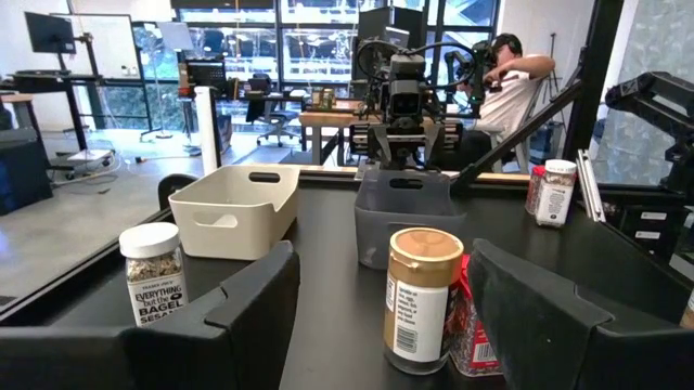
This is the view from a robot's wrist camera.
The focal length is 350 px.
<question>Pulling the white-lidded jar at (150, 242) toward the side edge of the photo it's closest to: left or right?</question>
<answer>left</answer>
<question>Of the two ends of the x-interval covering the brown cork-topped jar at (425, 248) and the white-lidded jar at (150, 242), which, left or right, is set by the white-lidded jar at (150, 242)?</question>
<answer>left</answer>
